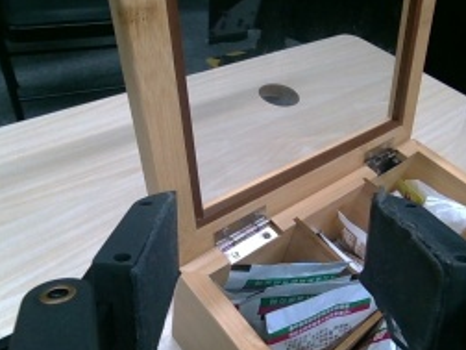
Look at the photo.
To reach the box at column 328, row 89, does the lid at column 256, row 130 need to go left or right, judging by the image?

right

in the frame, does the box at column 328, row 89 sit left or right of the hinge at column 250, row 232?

right

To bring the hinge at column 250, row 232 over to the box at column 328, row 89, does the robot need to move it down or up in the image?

up

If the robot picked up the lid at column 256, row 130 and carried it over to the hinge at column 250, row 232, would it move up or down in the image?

down

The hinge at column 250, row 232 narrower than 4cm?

yes

